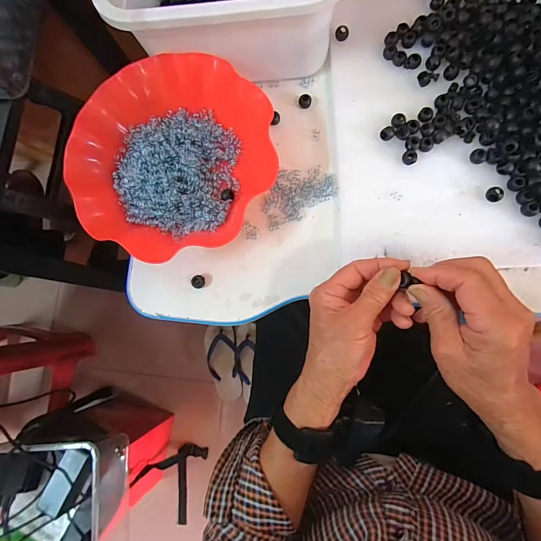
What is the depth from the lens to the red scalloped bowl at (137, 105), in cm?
37.7
